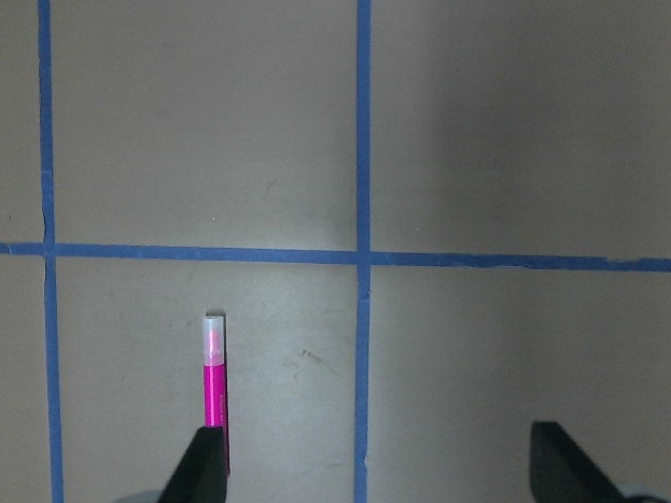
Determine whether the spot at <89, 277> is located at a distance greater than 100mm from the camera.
Yes.
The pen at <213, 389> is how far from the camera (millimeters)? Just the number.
359
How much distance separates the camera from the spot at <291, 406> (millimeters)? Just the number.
356
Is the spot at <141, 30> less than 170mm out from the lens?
No.
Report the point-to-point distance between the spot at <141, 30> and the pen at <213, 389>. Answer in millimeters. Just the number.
258
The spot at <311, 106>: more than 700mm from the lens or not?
No.
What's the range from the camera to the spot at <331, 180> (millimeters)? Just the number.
341
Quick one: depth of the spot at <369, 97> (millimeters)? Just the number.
335
